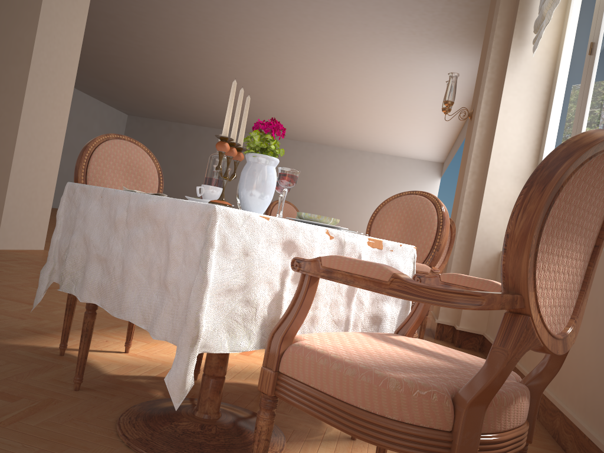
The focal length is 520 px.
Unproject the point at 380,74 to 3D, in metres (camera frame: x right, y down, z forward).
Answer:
(1.53, -3.10, 10.25)

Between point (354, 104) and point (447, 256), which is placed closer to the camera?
point (447, 256)

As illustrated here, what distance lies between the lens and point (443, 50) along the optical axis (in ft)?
27.9

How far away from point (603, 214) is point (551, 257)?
0.22 metres

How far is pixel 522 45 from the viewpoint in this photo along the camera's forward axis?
4.07 meters

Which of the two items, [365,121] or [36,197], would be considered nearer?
[36,197]

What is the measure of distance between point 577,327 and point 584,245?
16 centimetres

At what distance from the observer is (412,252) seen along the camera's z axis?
1590 mm

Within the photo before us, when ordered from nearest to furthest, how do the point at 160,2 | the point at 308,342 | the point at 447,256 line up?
the point at 308,342
the point at 447,256
the point at 160,2

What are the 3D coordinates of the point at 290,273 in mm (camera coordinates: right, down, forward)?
(-27, 95, 1224)

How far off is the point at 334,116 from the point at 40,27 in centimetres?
1024

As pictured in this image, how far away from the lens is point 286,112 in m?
15.0

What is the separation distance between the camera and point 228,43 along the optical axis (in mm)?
10064

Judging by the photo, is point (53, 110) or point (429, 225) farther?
point (53, 110)

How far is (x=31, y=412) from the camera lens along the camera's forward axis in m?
1.51

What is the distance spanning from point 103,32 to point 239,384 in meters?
10.6

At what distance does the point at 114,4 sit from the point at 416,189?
12.1 m

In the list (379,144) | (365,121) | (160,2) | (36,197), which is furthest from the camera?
(379,144)

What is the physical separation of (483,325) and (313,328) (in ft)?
10.2

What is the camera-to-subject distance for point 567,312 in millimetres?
1018

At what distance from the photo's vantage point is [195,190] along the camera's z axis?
20.0 m

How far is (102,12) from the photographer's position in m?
9.67

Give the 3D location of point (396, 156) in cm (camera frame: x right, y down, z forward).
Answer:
(338, -274, 1866)
